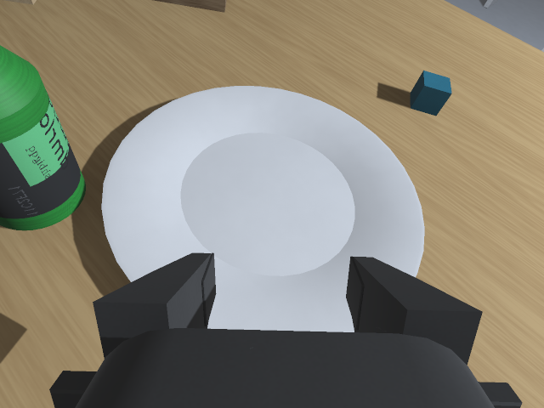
left/right distance from the fingertips to the cube at (430, 93)
(1) right 16.3 centimeters (2) left 16.3 centimeters
1
Where is pixel (2, 87) relative to my fingertips, in my own frame?
(1) left 13.6 centimeters / down 6.3 centimeters / forward 6.5 centimeters (2) right 13.6 centimeters / down 6.3 centimeters / forward 6.5 centimeters (3) right 13.6 centimeters / up 6.3 centimeters / forward 6.5 centimeters (4) left 13.6 centimeters / up 6.3 centimeters / forward 6.5 centimeters
4
Estimate the sideways and vertical offset of pixel (12, 280) from the gripper's line of sight.
(1) left 16.6 centimeters / down 5.1 centimeters (2) right 16.6 centimeters / down 5.1 centimeters (3) left 16.6 centimeters / up 5.1 centimeters (4) right 16.6 centimeters / up 5.1 centimeters
1
Straight-line distance, gripper fingertips to the plate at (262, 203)?
(1) 15.0 centimeters (2) 26.6 centimeters
1
How far does the TCP still need to travel forward to reach the level of the cube at (430, 93)?
(1) 28.4 centimeters (2) 16.2 centimeters
1
